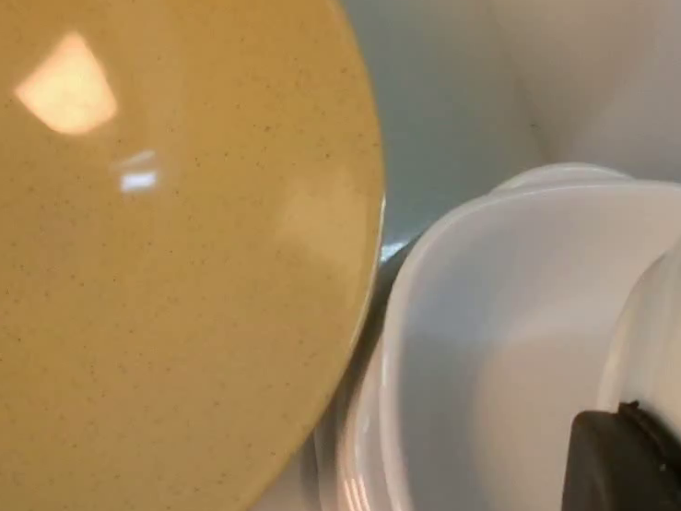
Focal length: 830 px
At what distance from the camera does the point at (532, 61) appear?
32.4 centimeters
At what distance from the camera does the point at (103, 194) appear?
25.0 centimeters
At what distance from the camera does the point at (185, 436) appear?
19.7 centimeters
At what distance from the camera does the point at (69, 349) appear?
23.3 centimeters
